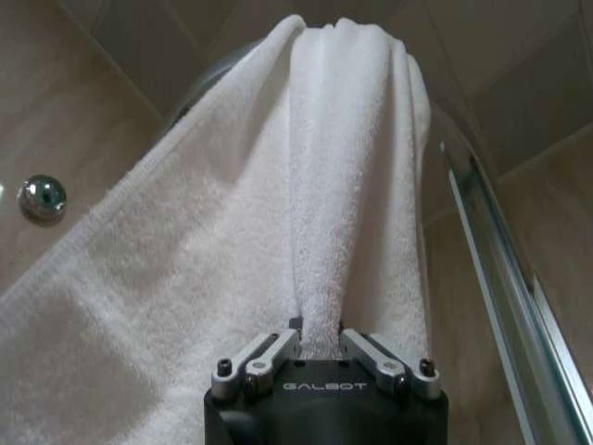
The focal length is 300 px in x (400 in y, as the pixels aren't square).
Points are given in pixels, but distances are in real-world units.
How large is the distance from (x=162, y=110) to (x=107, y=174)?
0.995 feet

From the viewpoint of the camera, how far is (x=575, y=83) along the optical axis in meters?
0.893

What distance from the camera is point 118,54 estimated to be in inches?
41.31

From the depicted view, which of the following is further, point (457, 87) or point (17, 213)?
point (457, 87)

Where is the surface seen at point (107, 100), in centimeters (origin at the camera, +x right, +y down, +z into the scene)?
(-64.9, -31.9, 100.9)

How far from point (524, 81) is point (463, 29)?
236 mm

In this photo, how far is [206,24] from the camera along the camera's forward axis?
3.125ft

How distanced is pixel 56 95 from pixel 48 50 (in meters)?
0.119

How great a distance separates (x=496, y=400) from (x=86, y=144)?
126.1 centimetres

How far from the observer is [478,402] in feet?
2.533

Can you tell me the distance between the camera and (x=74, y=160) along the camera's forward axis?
86.6 cm

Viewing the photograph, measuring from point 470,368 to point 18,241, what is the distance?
3.827ft

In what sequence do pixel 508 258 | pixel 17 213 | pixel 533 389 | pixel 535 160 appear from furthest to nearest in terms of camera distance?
pixel 535 160 > pixel 17 213 > pixel 508 258 > pixel 533 389

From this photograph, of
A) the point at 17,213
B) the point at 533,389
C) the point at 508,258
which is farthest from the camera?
the point at 17,213

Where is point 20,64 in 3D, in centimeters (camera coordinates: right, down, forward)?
(-78.2, -34.1, 84.3)

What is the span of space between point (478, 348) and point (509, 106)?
574 millimetres

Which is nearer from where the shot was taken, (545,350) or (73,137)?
(545,350)

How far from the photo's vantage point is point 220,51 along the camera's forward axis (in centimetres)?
98.2

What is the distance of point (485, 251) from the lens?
19.70 inches

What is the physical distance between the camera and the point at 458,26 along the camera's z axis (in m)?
0.854

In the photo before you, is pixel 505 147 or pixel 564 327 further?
pixel 505 147

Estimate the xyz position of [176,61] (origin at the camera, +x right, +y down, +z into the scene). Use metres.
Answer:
(-0.424, -0.425, 1.031)

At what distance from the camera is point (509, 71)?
898mm
